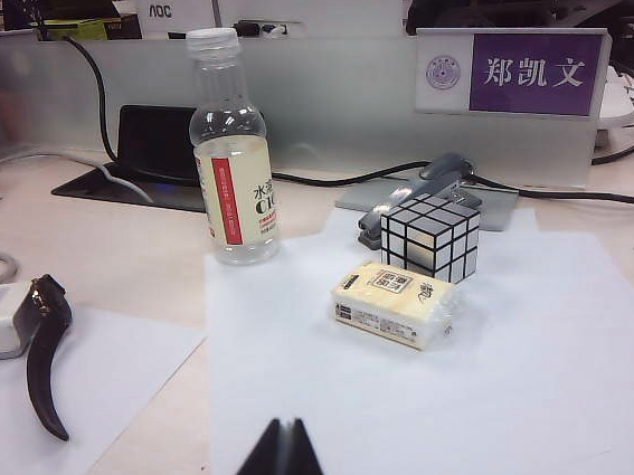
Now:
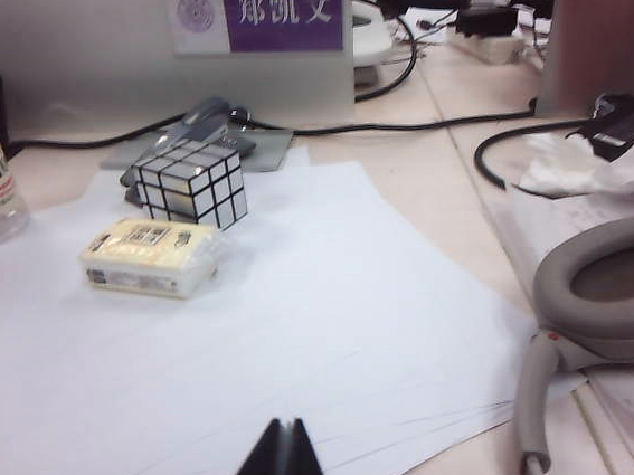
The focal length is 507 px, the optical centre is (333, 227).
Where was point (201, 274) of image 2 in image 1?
[438, 328]
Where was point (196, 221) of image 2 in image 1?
[432, 274]
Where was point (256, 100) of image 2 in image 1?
[484, 156]
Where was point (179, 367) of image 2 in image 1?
[420, 419]
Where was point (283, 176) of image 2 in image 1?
[510, 238]
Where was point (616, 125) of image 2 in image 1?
out of view
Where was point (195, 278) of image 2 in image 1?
[432, 332]
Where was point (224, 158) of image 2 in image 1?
[466, 217]
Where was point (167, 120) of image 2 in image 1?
[395, 167]
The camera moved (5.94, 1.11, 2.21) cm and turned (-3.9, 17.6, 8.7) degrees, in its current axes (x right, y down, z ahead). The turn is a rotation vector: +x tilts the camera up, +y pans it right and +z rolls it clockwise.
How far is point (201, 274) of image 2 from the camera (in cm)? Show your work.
Same point in image 1: (438, 328)
Lens distortion: small
With the camera's turn undone = (438, 328) rotated by (3.9, -17.6, -8.7) degrees = (292, 286)
Shift in x = 292 - 201 = 91 px
Pixels from centre = 292 - 333 = -41 px
Depth = (focal length * move right - pixels from centre * move ahead) / shift = (507 * 5.94 - (-41) * 2.21) / 91 = (3011.58 - (-90.61)) / 91 = 3102.19 / 91 = 34.1 cm
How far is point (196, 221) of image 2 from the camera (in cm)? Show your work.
Same point in image 1: (432, 274)
Lens distortion: small
With the camera's turn undone = (432, 274) rotated by (3.9, -17.6, -8.7) degrees = (279, 235)
Shift in x = 279 - 196 = 83 px
Pixels from centre = 279 - 333 = -54 px
Depth = (focal length * move right - pixels from centre * move ahead) / shift = (507 * 5.94 - (-54) * 2.21) / 83 = (3011.58 - (-119.34)) / 83 = 3130.92 / 83 = 37.7 cm
